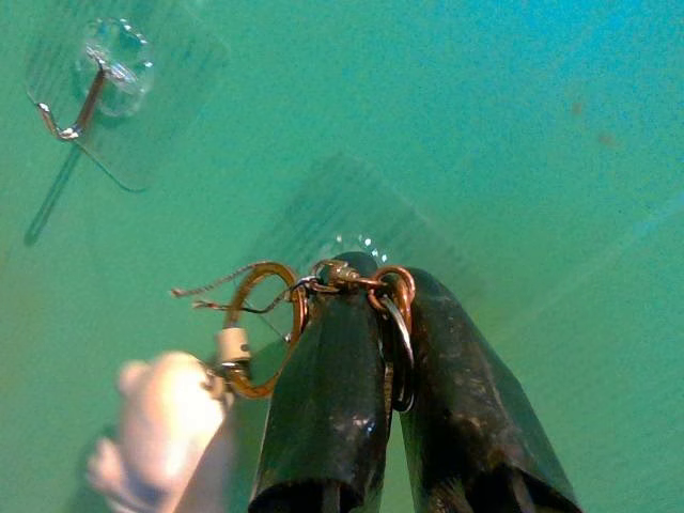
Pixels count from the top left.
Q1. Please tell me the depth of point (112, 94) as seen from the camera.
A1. Approximately 157 mm.

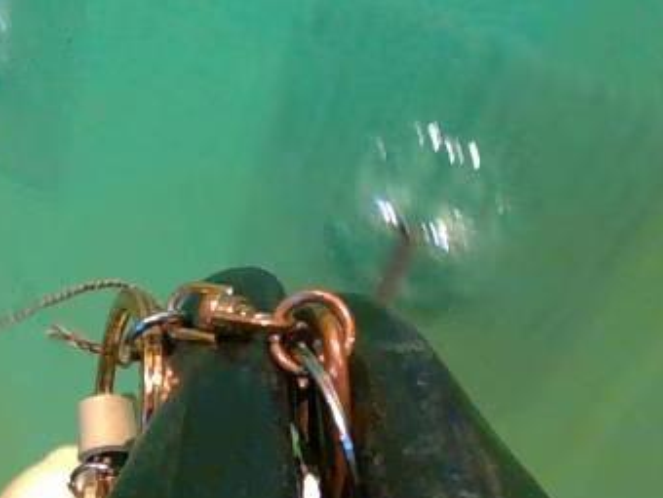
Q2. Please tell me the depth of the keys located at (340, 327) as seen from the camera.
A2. Approximately 84 mm.

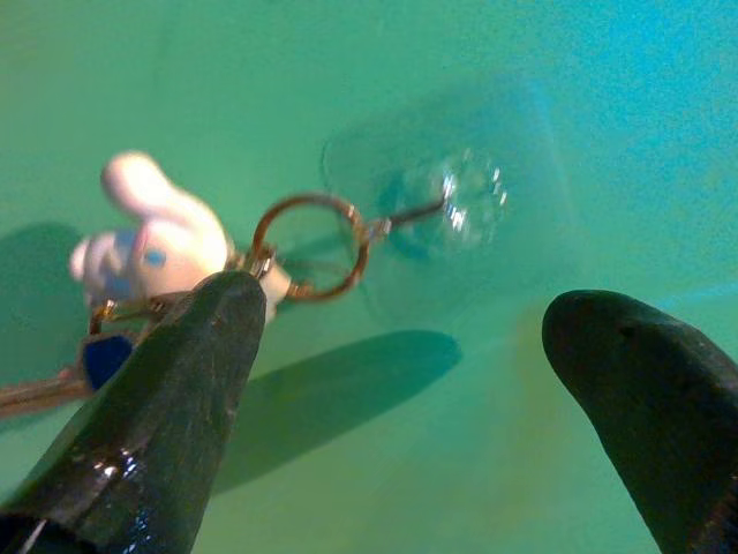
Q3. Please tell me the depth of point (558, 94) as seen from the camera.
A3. Approximately 124 mm.

